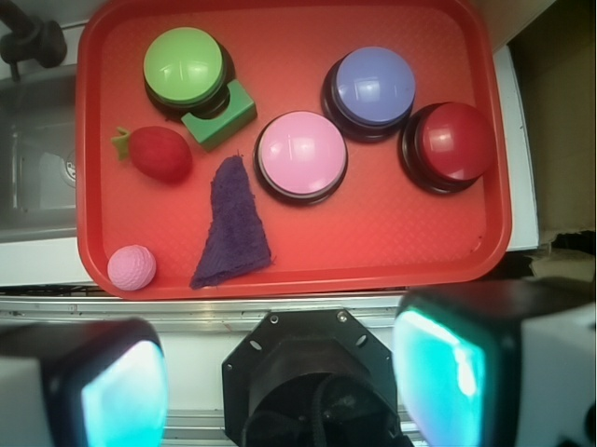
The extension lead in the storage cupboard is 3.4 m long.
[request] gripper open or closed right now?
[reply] Open
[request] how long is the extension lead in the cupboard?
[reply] 3.4 m
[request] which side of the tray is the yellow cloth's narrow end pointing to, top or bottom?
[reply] Top, but the cloth is purple
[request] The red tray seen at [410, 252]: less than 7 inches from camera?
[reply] no
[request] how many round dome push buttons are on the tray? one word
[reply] Four
